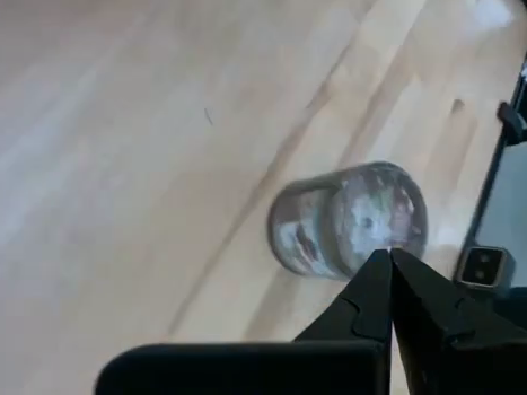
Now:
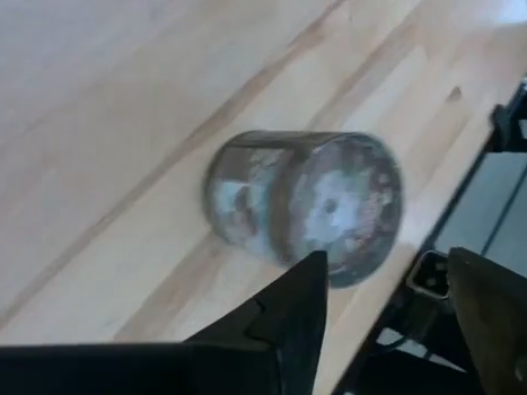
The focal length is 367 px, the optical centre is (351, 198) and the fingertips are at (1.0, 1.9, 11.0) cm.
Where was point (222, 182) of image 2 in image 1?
[281, 225]
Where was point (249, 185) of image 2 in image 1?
[302, 223]
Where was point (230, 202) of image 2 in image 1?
[291, 238]
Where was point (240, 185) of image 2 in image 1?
[296, 224]
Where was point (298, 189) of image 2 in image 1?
[339, 215]
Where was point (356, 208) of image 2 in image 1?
[388, 220]
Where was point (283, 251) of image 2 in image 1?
[341, 266]
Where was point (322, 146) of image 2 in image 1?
[348, 179]
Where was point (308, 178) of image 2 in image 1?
[345, 206]
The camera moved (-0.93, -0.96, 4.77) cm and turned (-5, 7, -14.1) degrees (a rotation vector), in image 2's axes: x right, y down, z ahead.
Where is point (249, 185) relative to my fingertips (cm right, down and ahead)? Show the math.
Same point in image 1: (302, 223)
Lens distortion: small, but the shift is too small to rely on once the turn is undone
Depth by eye ≈ 17.7 cm
Right of the camera = (x - centre x) * depth / focal length = (249 - 351) * 17.7 / 367 = -4.9 cm
Down from the camera = (y - centre y) * depth / focal length = (185 - 198) * 17.7 / 367 = -0.6 cm
From the fingertips = (right, down, depth) - fingertips = (-4.9, -0.6, 17.7) - (1.0, 1.9, 11.0) = (-5.9, -2.5, 6.7) cm
If I closed now, would that point be between the fingertips? no
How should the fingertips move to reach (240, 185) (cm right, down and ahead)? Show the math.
Same point in image 1: (296, 224)
Lens distortion: small
Without the rotation = (296, 224) rotated by (5, -7, 14.1) degrees = (249, 172)
Parallax in y = 172 - 185 = -13 px
Pixels from centre = 172 - 198 = -26 px
Depth = (focal length * move down - pixels from centre * move ahead) / parallax = (367 * (-0.96) - (-26) * 4.77) / (-13) = (-352.32 - (-124.02)) / (-13) = -228.3 / (-13) = 17.6 cm
Right of the camera = (x - centre x) * depth / focal length = (240 - 351) * 17.6 / 367 = -5.3 cm
Down from the camera = (y - centre y) * depth / focal length = (185 - 198) * 17.6 / 367 = -0.6 cm
From the fingertips = (right, down, depth) - fingertips = (-5.3, -0.6, 17.6) - (1.0, 1.9, 11.0) = (-6.3, -2.5, 6.6) cm
If I closed now, would that point be between the fingertips? no
